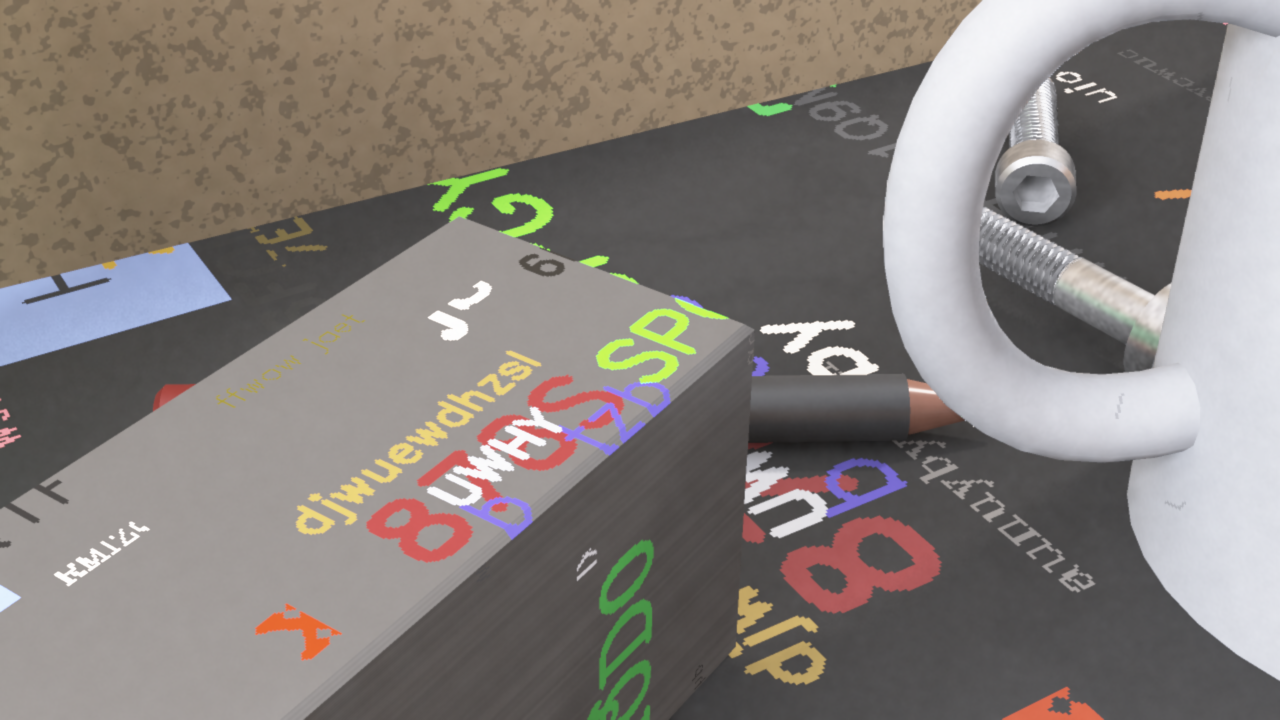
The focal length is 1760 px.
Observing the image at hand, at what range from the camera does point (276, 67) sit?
10.35 inches

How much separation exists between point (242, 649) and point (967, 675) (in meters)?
0.092

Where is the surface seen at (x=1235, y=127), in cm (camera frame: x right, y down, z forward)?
(6.2, -2.4, 18.2)

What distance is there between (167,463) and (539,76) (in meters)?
0.146

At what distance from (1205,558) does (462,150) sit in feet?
0.458

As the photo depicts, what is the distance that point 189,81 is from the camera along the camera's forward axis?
0.257 m

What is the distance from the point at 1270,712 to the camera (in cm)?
19.2

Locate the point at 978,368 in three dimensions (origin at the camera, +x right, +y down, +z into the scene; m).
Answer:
(0.036, 0.001, 0.188)

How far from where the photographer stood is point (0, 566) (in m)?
0.143

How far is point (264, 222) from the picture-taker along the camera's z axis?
27.5cm

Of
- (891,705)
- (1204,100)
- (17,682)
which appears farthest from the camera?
(1204,100)

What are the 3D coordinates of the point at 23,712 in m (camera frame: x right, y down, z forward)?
(-0.045, 0.026, 0.129)

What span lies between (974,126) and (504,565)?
64 millimetres

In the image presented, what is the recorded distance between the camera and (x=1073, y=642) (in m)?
0.201

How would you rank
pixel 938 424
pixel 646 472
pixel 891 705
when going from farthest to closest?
1. pixel 938 424
2. pixel 891 705
3. pixel 646 472

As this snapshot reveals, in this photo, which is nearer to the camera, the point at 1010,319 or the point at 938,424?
the point at 938,424

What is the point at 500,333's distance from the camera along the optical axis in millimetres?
171

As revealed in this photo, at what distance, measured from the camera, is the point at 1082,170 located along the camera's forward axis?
29.3 centimetres

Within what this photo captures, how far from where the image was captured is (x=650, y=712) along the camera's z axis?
184 millimetres

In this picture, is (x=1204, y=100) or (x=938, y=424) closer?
(x=938, y=424)

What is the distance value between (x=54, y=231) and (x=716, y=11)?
114 mm

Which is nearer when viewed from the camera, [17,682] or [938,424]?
[17,682]

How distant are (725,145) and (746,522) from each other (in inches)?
3.91
